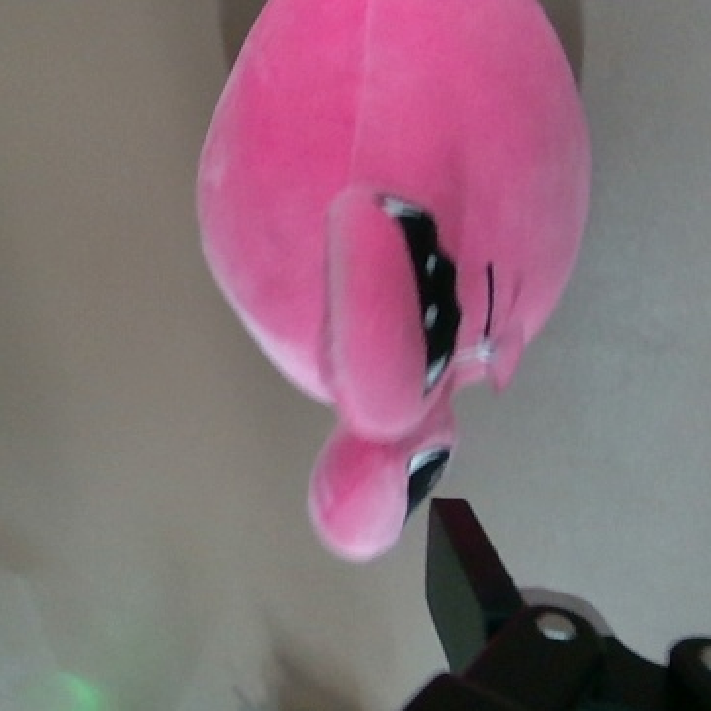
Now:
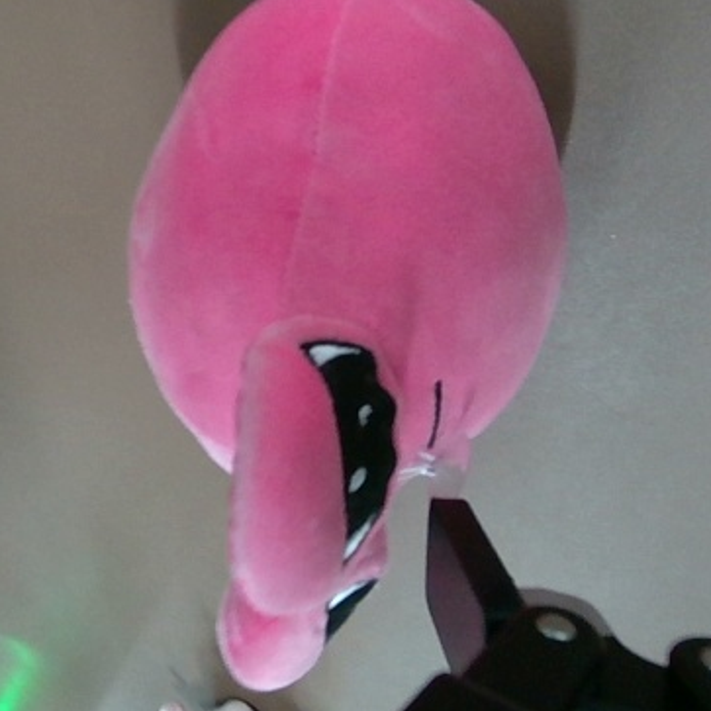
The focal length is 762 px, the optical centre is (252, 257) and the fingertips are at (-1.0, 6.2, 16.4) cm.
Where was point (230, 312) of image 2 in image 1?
[301, 210]
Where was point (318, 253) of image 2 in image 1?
[376, 149]
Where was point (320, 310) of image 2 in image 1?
[385, 183]
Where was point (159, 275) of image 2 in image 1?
[233, 196]
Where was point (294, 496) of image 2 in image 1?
[381, 305]
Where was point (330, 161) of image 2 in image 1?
[377, 76]
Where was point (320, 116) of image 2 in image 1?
[366, 41]
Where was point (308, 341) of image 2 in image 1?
[380, 193]
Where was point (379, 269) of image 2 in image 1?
[429, 159]
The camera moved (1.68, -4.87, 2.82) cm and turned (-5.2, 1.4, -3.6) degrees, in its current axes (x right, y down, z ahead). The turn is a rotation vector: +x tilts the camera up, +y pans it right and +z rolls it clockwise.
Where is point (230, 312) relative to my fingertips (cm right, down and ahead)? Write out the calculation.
Match in image 1: (301, 210)
Lens distortion: small
With the camera's turn undone = (301, 210) rotated by (5.2, -1.4, 3.6) degrees = (288, 143)
Disparity in y = 143 - 312 = -169 px
Pixels from centre = 143 - 257 = -114 px
Depth = (focal length * move down - pixels from centre * move ahead) / disparity = (762 * (-4.87) - (-114) * 2.82) / (-169) = (-3710.94 - (-321.48)) / (-169) = -3389.46 / (-169) = 20.1 cm
Right of the camera = (x - centre x) * depth / focal length = (230 - 252) * 20.1 / 762 = -0.6 cm
Down from the camera = (y - centre y) * depth / focal length = (312 - 257) * 20.1 / 762 = 1.5 cm
Offset = (right, down, depth) - fingertips = (-0.6, 1.5, 20.1) - (-1.0, 6.2, 16.4) = (0.4, -4.7, 3.7) cm
If I closed now, would that point be between the fingertips? no
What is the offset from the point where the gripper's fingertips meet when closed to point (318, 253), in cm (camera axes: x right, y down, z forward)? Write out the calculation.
Match in image 1: (376, 149)
Lens distortion: small
With the camera's turn undone = (376, 149) rotated by (5.2, -1.4, 3.6) degrees = (368, 86)
Disparity in y = 86 - 253 = -167 px
Pixels from centre = 86 - 257 = -171 px
Depth = (focal length * move down - pixels from centre * move ahead) / disparity = (762 * (-4.87) - (-171) * 2.82) / (-167) = (-3710.94 - (-482.22)) / (-167) = -3228.72 / (-167) = 19.3 cm
Right of the camera = (x - centre x) * depth / focal length = (318 - 252) * 19.3 / 762 = 1.7 cm
Down from the camera = (y - centre y) * depth / focal length = (253 - 257) * 19.3 / 762 = -0.1 cm
Offset = (right, down, depth) - fingertips = (1.7, -0.1, 19.3) - (-1.0, 6.2, 16.4) = (2.7, -6.3, 2.9) cm
If I closed now, would that point be between the fingertips? no
